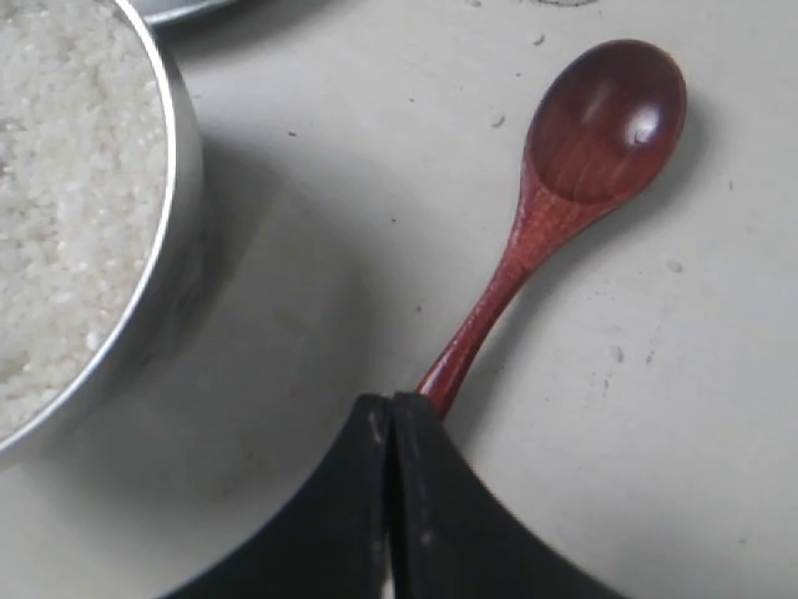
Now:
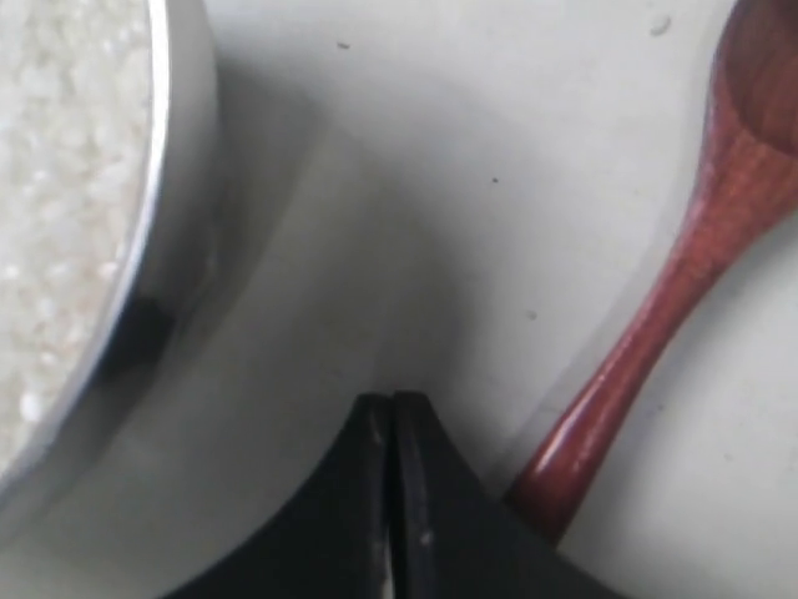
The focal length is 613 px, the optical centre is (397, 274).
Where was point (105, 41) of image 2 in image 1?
[139, 139]
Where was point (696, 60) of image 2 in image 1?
[520, 141]
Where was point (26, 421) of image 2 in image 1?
[89, 351]
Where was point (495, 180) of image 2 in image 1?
[394, 220]
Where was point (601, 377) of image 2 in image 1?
[455, 342]
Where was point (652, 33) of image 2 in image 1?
[492, 125]
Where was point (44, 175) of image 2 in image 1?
[103, 211]
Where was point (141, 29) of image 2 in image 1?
[160, 132]
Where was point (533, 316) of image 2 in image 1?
[417, 310]
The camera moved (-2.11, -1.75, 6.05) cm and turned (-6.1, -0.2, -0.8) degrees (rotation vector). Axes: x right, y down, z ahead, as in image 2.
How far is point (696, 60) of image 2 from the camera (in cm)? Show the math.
Same point in image 1: (520, 141)
Lens distortion: small
With the camera's turn undone = (520, 141) rotated by (6.1, 0.2, 0.8) degrees = (528, 72)
Shift in x = 528 - 696 = -168 px
Pixels from centre = 528 - 397 = 131 px
Depth = (focal length × move right - pixels from centre × move ahead) / shift = (613 × (-2.11) - 131 × 6.05) / (-168) = (-1293.43 - 792.55) / (-168) = -2085.98 / (-168) = 12.4 cm
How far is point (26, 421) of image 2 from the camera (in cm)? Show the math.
Same point in image 1: (89, 351)
Lens distortion: small
With the camera's turn undone = (89, 351) rotated by (6.1, 0.2, 0.8) degrees = (93, 281)
Shift in y = 281 - 421 = -140 px
Pixels from centre = 281 - 274 = 7 px
Depth = (focal length × move down - pixels from centre × move ahead) / shift = (613 × (-1.75) - 7 × 6.05) / (-140) = (-1072.75 - 42.35) / (-140) = -1115.1 / (-140) = 8.0 cm
